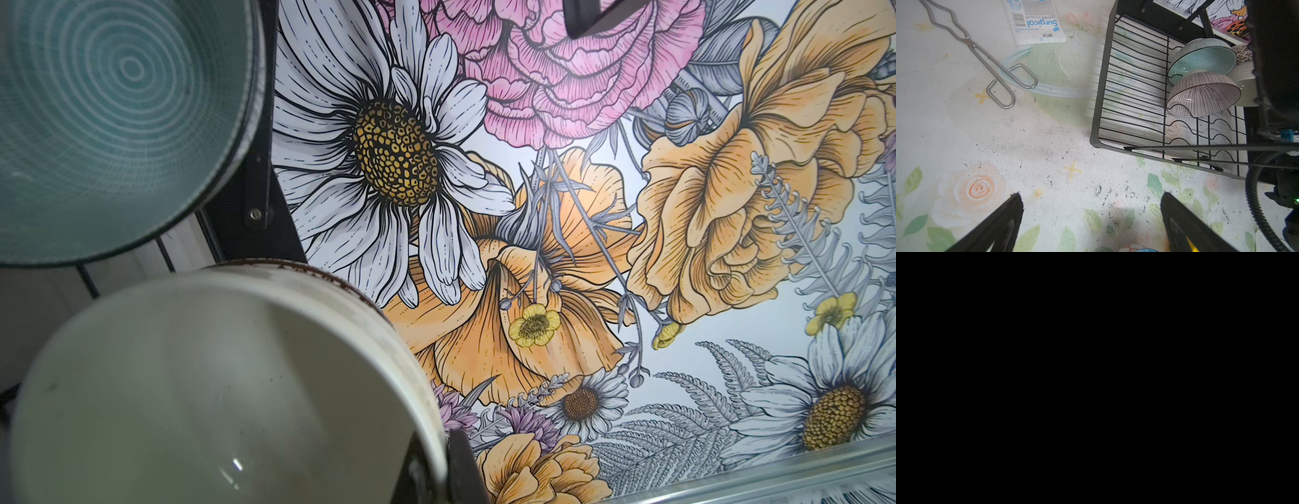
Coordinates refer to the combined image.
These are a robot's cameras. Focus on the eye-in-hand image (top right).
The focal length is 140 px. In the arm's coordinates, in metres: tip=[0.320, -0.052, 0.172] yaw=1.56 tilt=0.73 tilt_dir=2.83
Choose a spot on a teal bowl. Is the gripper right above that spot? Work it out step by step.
Teal bowl: pixel (1201, 59)
Where the gripper would land: (1066, 174)
Offset right in the image ≈ 0.273 m
Offset up in the image ≈ 0.219 m
Image right, in the arm's axes = (cos(yaw), sin(yaw)) = (cos(1.56), sin(1.56)) = (0.011, 1.000)
Image up, in the arm's axes = (-sin(yaw), cos(yaw)) = (-1.000, 0.011)
Move = offset right · image right + offset up · image up = 0.273 · (0.011, 1.000) + 0.219 · (-1.000, 0.011) = (-0.216, 0.275) m
Goal = tip + move = (0.320, -0.052) + (-0.216, 0.275) = (0.104, 0.223) m
Length of the move = √((-0.216)² + 0.275²) = 0.350 m
Lined up (within 0.02 m)? 0.350 ≥ 0.02, so no
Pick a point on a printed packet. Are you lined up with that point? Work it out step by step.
Printed packet: pixel (1037, 21)
Where the gripper would land: (1066, 174)
Offset right in the image ≈ -0.067 m
Offset up in the image ≈ 0.265 m
Image right, in the arm's axes = (cos(yaw), sin(yaw)) = (cos(1.56), sin(1.56)) = (0.011, 1.000)
Image up, in the arm's axes = (-sin(yaw), cos(yaw)) = (-1.000, 0.011)
Move = offset right · image right + offset up · image up = -0.067 · (0.011, 1.000) + 0.265 · (-1.000, 0.011) = (-0.266, -0.064) m
Goal = tip + move = (0.320, -0.052) + (-0.266, -0.064) = (0.054, -0.116) m
Length of the move = √((-0.266)² + (-0.064)²) = 0.274 m
Lined up (within 0.02 m)? 0.274 ≥ 0.02, so no
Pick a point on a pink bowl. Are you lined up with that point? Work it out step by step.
Pink bowl: pixel (1201, 93)
Where the gripper would land: (1066, 174)
Offset right in the image ≈ 0.273 m
Offset up in the image ≈ 0.150 m
Image right, in the arm's axes = (cos(yaw), sin(yaw)) = (cos(1.56), sin(1.56)) = (0.011, 1.000)
Image up, in the arm's axes = (-sin(yaw), cos(yaw)) = (-1.000, 0.011)
Move = offset right · image right + offset up · image up = 0.273 · (0.011, 1.000) + 0.150 · (-1.000, 0.011) = (-0.147, 0.275) m
Goal = tip + move = (0.320, -0.052) + (-0.147, 0.275) = (0.173, 0.223) m
Length of the move = √((-0.147)² + 0.275²) = 0.312 m
Lined up (within 0.02 m)? 0.312 ≥ 0.02, so no
